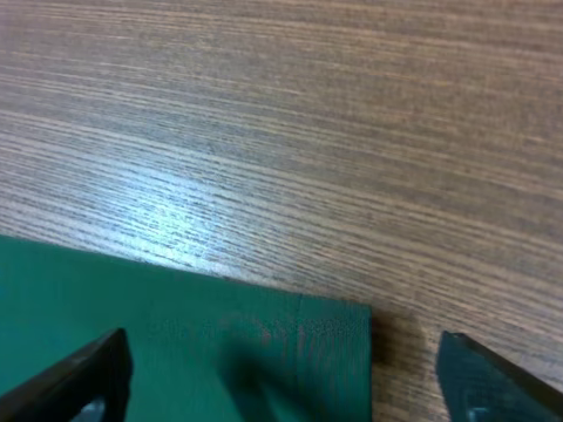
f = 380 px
> Identify whether the green fabric @ x=24, y=298 is left or right of the gripper in the image. Tell me briefly.
Left, that's it.
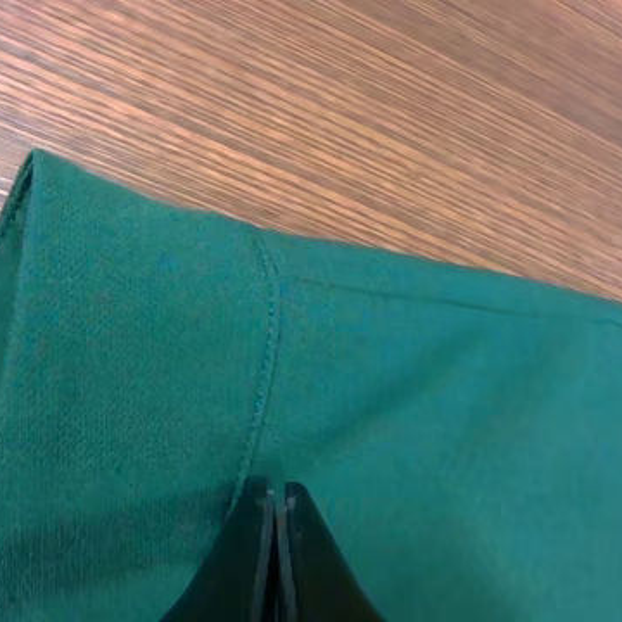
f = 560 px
> Identify whether the green fabric @ x=558, y=458 is left or right of the gripper in the image. Tell me briefly.
Right, that's it.
